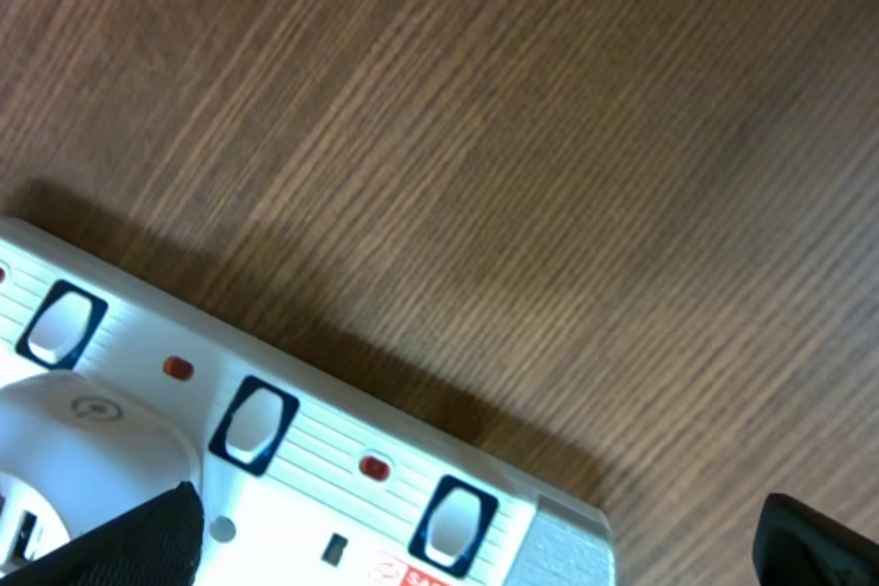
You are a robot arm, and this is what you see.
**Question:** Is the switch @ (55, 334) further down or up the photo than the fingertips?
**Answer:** up

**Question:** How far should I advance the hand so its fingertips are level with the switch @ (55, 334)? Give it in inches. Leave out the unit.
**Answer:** 2.1

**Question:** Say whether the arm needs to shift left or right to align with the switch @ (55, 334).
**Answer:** left

